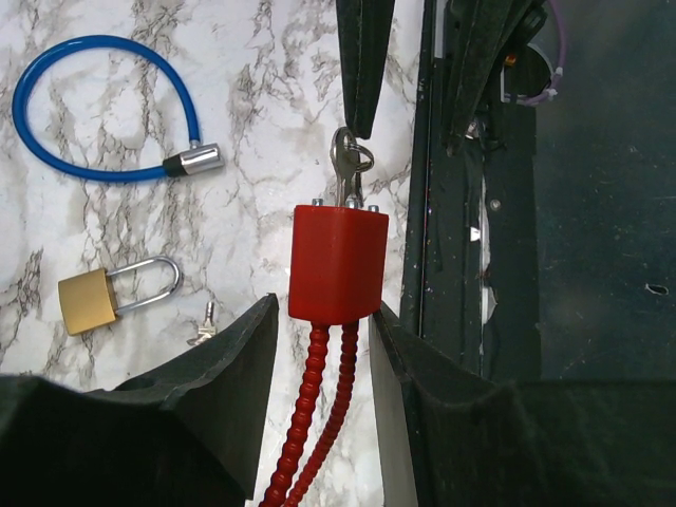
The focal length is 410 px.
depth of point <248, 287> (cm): 42.7
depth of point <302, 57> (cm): 50.5
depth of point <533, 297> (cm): 44.0
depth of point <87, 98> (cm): 47.4
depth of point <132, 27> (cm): 50.3
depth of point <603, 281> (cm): 45.0
